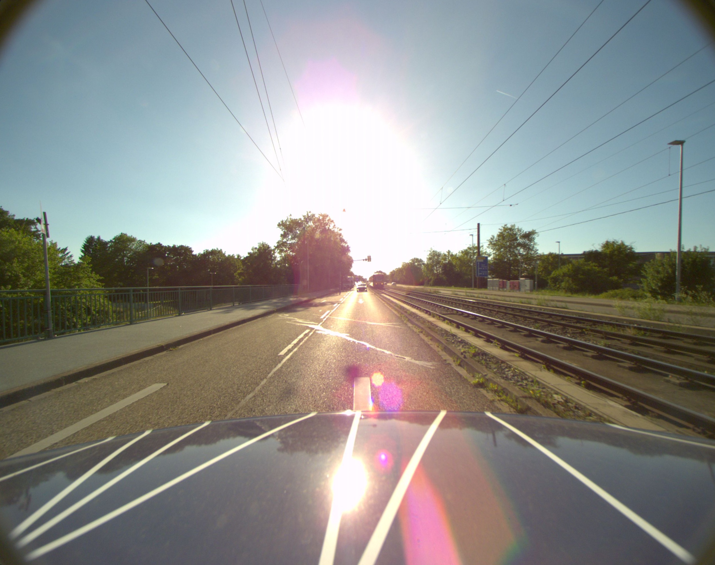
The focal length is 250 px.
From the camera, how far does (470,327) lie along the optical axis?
9141 millimetres

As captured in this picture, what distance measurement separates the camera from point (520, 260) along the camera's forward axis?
5172 centimetres

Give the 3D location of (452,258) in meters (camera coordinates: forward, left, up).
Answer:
(66.78, -24.99, 7.12)

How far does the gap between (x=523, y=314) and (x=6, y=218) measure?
8981 centimetres

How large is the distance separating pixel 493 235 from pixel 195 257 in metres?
76.4

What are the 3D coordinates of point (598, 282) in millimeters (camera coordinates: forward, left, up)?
(22881, -21855, 206)

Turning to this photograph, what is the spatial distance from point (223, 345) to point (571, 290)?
2915 cm

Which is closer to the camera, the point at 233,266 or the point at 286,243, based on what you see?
the point at 286,243

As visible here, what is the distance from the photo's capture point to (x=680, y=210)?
13.3 m

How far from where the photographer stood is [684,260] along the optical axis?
1363cm

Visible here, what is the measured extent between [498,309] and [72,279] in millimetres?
40222

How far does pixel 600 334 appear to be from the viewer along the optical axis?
22.6 feet

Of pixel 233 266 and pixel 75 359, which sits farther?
pixel 233 266

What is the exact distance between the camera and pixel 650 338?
22.6 ft

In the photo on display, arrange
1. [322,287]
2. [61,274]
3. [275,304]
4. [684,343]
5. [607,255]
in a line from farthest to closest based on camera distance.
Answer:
[322,287], [607,255], [61,274], [275,304], [684,343]

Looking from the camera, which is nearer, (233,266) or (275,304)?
(275,304)

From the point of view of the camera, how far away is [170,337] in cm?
758

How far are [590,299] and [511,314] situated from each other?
1095cm

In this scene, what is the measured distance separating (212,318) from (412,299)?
16618mm

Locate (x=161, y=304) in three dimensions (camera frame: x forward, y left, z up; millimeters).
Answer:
(10583, 8312, -813)

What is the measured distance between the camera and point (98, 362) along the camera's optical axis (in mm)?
5195

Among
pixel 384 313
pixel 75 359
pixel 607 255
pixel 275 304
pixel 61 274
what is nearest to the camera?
pixel 75 359

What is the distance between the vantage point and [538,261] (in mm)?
52213
